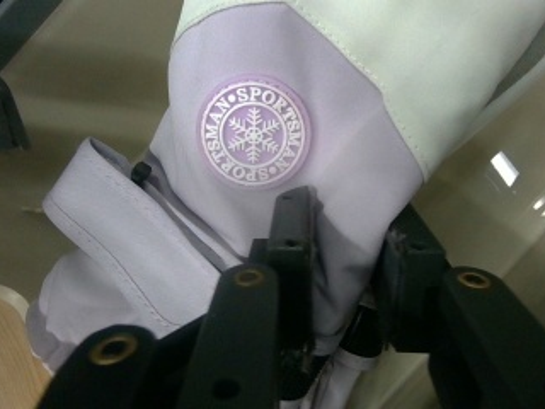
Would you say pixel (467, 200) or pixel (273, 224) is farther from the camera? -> pixel (467, 200)
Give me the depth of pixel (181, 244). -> about 9 centimetres
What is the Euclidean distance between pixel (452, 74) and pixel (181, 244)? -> about 7 centimetres
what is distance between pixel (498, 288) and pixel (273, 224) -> about 4 centimetres
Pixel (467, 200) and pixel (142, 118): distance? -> about 16 centimetres
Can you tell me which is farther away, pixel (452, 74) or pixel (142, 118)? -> pixel (142, 118)
